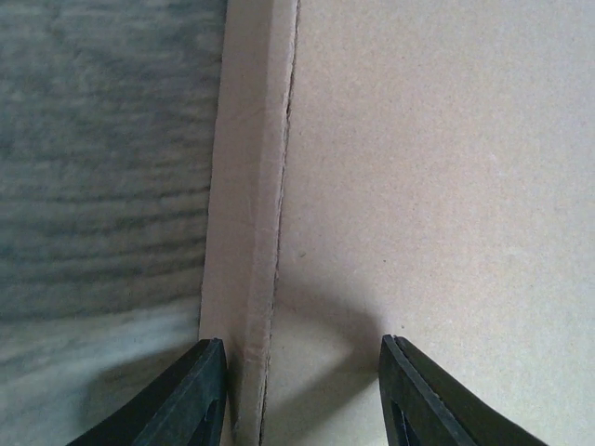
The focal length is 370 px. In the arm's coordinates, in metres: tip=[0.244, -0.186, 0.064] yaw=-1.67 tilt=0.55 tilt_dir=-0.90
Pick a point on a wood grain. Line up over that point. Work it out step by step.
Wood grain: at (110, 81)
Going straight down, the gripper lands at: (301, 357)
Error right in the image ≈ -0.047 m
Error up in the image ≈ 0.084 m
Image right, in the arm's axes = (cos(yaw), sin(yaw)) = (cos(-1.67), sin(-1.67)) = (-0.099, -0.995)
Image up, in the arm's axes = (-sin(yaw), cos(yaw)) = (0.995, -0.099)
Move = error right · image right + error up · image up = -0.047 · (-0.099, -0.995) + 0.084 · (0.995, -0.099) = (0.088, 0.038) m
Goal = tip + move = (0.244, -0.186) + (0.088, 0.038) = (0.332, -0.148) m
Distance to move = √(0.088² + 0.038²) = 0.096 m
Lined up already (within 0.02 m)? 0.096 ≥ 0.02, so no
